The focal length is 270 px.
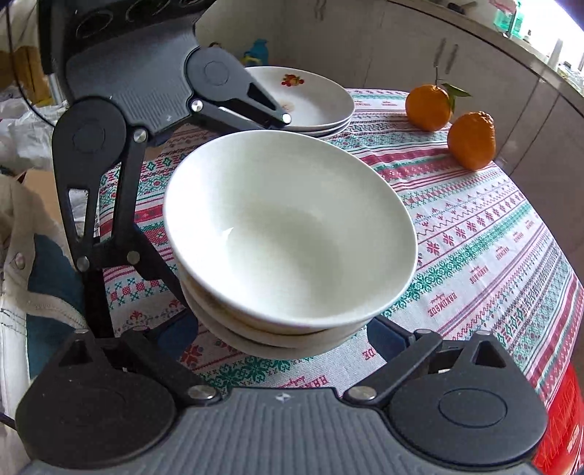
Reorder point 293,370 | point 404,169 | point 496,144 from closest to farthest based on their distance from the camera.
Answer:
point 293,370 < point 404,169 < point 496,144

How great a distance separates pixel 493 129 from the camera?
0.269 m

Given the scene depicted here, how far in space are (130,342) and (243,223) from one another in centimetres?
8.5

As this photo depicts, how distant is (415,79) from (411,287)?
1.113 meters

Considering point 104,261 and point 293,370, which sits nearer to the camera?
point 104,261

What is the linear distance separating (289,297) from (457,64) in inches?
44.09

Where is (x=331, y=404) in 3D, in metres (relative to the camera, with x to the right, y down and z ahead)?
(0.011, 0.034, 0.052)

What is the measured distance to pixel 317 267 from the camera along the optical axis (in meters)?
0.139

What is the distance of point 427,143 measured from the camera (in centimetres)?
35.1

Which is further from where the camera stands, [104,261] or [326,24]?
[326,24]

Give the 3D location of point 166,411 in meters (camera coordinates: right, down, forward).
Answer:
(-0.025, 0.034, 0.047)

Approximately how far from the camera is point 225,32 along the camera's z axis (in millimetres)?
1283

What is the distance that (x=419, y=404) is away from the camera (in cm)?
4.8

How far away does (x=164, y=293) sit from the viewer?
0.176 meters

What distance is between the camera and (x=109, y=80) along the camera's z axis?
9.7 cm

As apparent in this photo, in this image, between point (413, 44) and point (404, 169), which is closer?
point (404, 169)

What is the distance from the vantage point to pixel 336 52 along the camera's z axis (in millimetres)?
1178

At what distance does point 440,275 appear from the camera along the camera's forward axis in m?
0.217

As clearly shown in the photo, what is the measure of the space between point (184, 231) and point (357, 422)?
0.091 m

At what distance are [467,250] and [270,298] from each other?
0.751 feet

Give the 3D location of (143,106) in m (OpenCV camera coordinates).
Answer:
(-0.074, -0.076, 0.116)

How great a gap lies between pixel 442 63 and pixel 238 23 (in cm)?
127.0

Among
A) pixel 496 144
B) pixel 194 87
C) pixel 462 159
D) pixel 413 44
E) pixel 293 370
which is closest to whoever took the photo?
pixel 194 87
